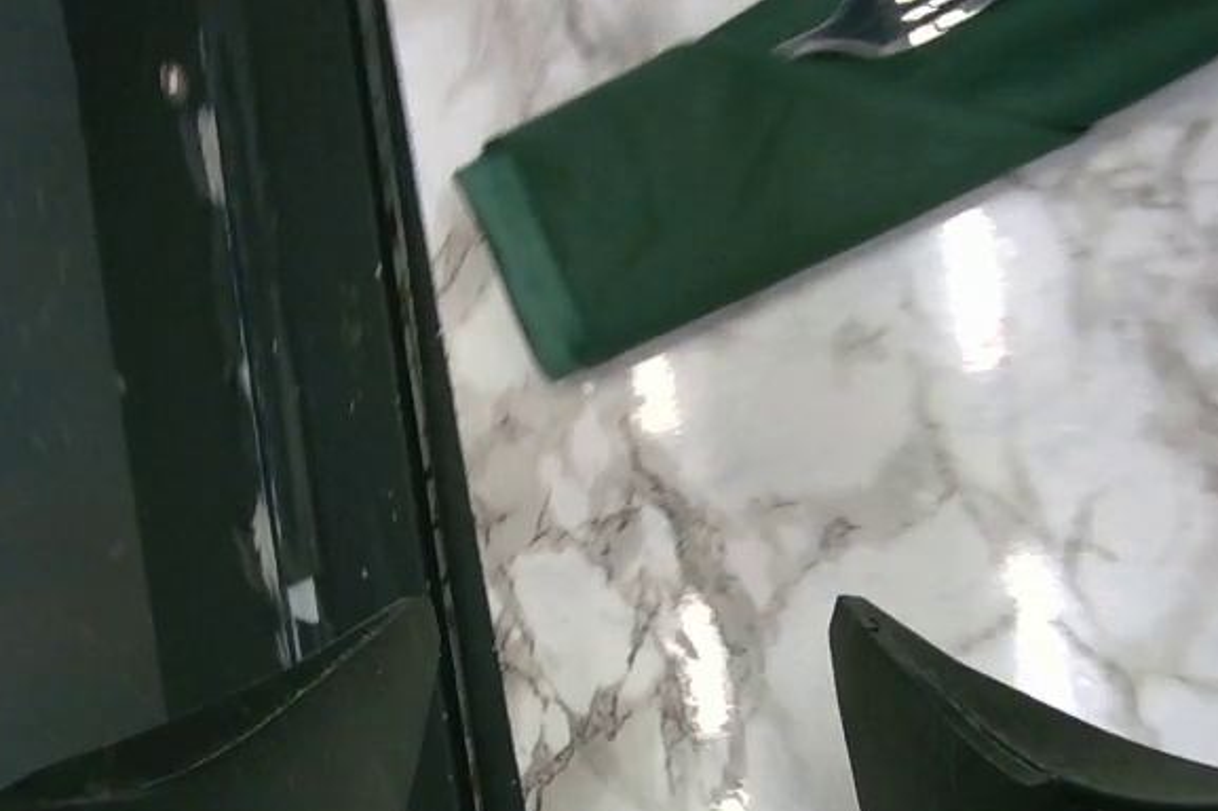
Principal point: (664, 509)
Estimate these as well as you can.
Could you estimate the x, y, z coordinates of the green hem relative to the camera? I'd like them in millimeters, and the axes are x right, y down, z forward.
(-54, -101, 260)
